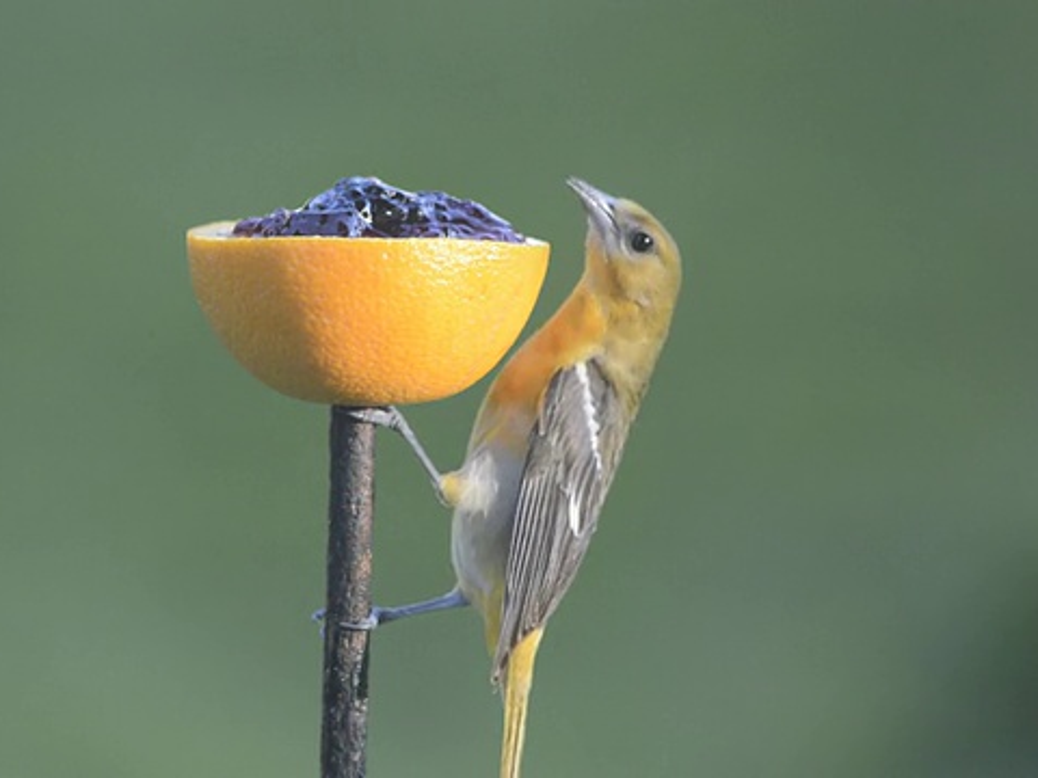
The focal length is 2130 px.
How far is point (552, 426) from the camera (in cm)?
57.7
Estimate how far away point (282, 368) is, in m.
0.460
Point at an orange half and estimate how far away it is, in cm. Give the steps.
Location: (366, 310)
Edges: (202, 305), (526, 314)
Size in pixels = sqrt((526 - 202)^2 + (314 - 305)^2) = 324 px
True size ≈ 6.9 cm
Distance from the camera = focal length * true size / size in pixels = 2130 * 6.9 / 324 = 45.4 cm
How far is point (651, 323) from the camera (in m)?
0.578
